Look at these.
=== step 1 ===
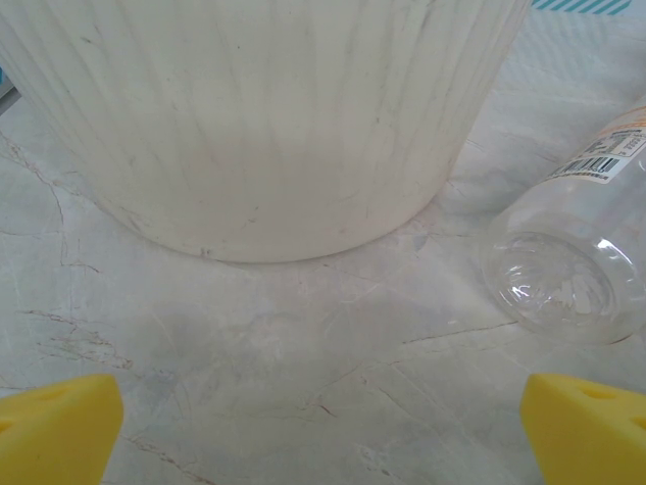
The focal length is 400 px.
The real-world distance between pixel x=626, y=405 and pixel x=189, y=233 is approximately 146 mm.
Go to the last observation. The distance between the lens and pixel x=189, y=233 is 163 mm.
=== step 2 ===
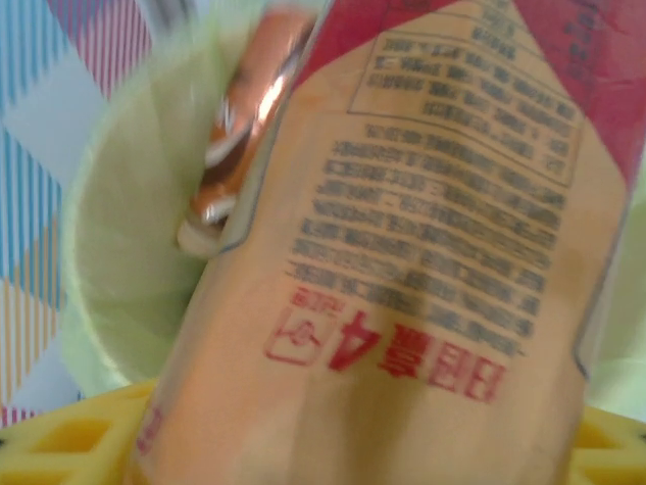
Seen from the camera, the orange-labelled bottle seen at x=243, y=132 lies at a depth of 225 mm.
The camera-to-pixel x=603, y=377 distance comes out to 136 mm.
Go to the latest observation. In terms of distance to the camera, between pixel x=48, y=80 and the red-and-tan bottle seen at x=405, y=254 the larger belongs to pixel x=48, y=80.
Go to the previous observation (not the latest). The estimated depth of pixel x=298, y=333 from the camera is 159 mm.
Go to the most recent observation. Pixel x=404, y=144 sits 57 mm from the camera.
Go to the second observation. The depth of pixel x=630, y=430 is 65 mm.
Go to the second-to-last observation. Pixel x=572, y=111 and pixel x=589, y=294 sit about 175 mm from each other.
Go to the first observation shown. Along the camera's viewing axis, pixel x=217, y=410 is 140 mm out.
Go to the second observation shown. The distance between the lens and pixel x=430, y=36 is 61 mm.
